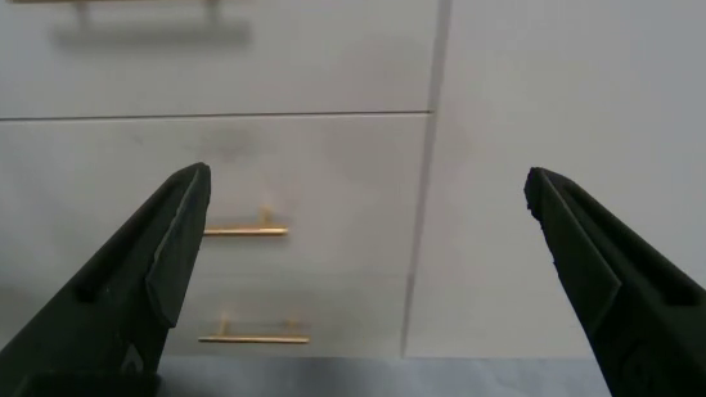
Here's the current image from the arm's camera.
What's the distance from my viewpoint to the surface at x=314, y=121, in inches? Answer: ~13.5 in
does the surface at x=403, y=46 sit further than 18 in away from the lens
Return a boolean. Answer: false
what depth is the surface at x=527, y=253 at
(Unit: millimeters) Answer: ~486 mm
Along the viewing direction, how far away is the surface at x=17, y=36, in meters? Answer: ~0.281 m
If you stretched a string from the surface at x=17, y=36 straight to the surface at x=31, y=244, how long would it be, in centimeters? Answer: ~28.0 cm
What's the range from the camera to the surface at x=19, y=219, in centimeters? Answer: ~42.9 cm
